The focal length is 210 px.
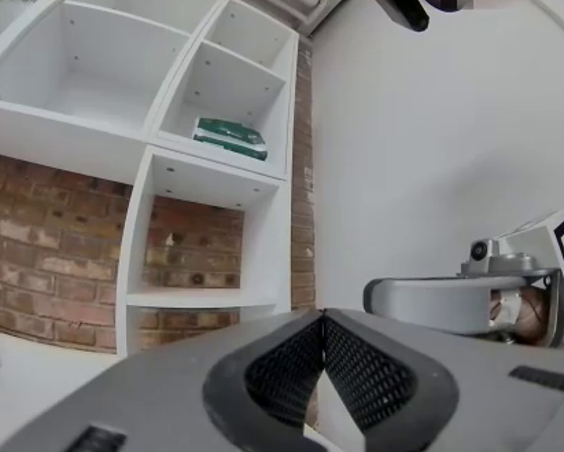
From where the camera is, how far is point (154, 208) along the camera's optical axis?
0.600 meters

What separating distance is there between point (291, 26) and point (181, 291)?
1.670 meters

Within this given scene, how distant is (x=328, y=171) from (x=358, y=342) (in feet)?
2.767

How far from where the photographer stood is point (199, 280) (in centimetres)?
63.5

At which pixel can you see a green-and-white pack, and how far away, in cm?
[228,136], 43.1 cm

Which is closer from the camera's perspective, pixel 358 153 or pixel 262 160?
pixel 262 160

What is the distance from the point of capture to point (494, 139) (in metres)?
0.308

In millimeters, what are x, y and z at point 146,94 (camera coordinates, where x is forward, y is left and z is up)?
(550, 455, 402)

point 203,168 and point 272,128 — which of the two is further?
point 272,128

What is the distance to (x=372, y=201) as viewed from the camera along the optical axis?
2.092ft

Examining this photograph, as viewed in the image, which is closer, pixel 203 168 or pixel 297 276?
pixel 203 168

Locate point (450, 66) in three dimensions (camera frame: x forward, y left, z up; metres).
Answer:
(0.390, -0.501, 0.490)

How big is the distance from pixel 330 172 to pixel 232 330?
83.0 cm

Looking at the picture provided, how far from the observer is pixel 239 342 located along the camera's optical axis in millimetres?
79

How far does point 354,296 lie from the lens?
0.662 m

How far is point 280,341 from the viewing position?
7.9cm

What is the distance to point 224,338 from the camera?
0.082 m

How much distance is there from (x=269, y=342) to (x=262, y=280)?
424mm
